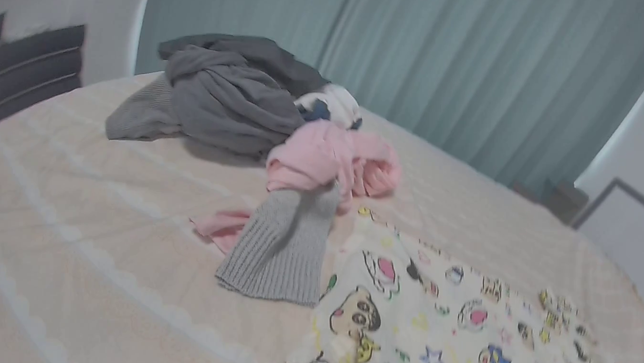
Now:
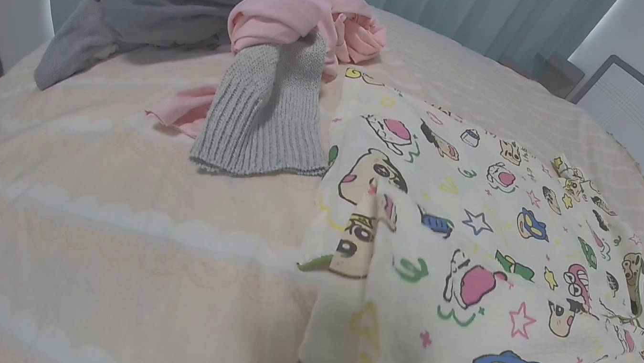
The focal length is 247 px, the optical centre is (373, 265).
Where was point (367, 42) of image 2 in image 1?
[382, 181]
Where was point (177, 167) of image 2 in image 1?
[204, 274]
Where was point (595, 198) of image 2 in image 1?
[579, 328]
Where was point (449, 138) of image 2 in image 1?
[433, 276]
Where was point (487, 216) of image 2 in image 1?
[445, 354]
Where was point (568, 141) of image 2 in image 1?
[562, 268]
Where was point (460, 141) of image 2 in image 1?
[443, 278]
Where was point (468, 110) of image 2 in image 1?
[461, 246]
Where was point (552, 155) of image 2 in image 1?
[540, 287]
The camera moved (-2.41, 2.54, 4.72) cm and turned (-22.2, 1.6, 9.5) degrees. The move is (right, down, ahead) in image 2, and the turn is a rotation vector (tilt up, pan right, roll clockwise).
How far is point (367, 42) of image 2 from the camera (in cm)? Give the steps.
In image 1: (382, 181)
Lens distortion: too large to triangulate
Depth ≈ 25.7 cm
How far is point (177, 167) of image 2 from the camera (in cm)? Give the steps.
In image 1: (204, 274)
Lens distortion: too large to triangulate
Depth ≈ 12.7 cm
